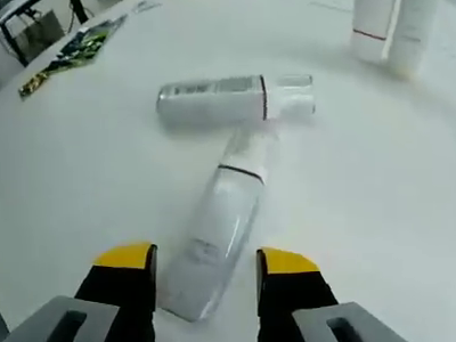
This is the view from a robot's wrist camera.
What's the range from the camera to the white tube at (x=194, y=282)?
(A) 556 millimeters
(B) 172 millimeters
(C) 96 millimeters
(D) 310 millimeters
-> (C)
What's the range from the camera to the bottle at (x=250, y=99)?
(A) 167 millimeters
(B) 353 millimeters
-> (A)
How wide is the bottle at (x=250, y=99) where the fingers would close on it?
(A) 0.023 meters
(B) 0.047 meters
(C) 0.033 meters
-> (C)
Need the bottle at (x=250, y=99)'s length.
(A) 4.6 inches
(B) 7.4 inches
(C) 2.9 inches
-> (A)
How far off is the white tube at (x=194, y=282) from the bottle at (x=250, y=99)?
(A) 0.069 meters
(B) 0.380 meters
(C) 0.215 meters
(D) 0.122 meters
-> (D)
